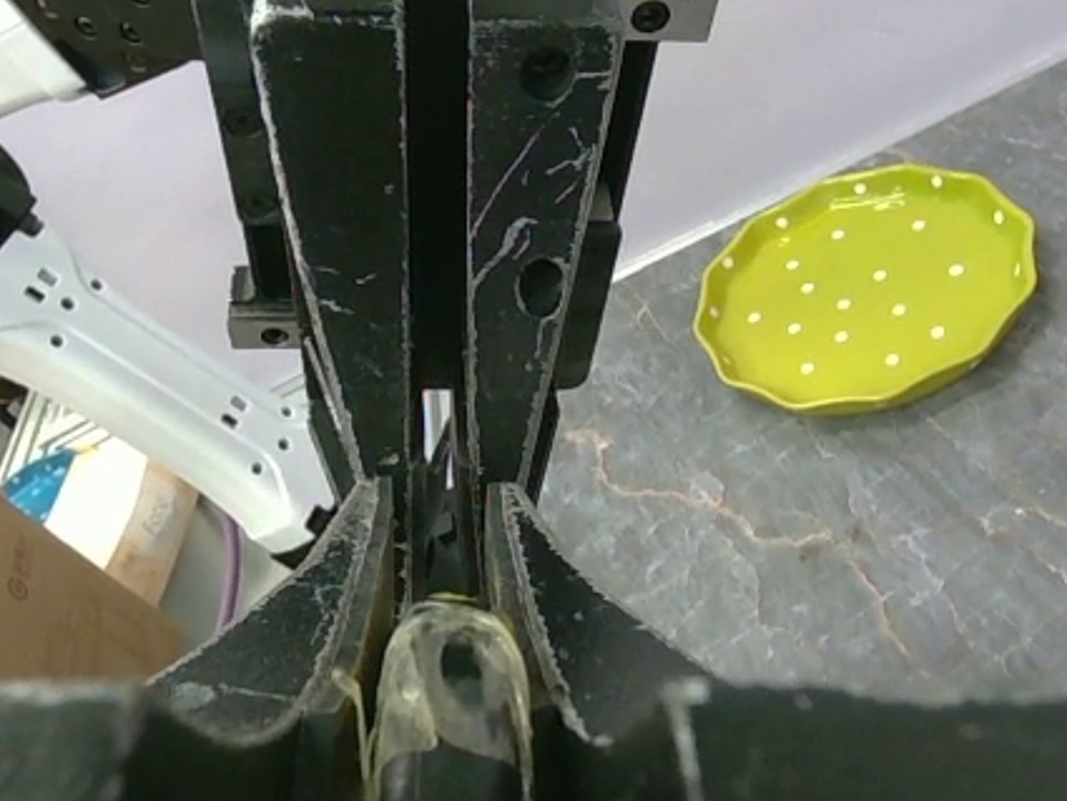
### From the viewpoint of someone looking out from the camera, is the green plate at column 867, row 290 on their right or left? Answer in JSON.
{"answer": "right"}

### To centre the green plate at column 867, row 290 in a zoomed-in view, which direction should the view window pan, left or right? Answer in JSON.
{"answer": "right"}

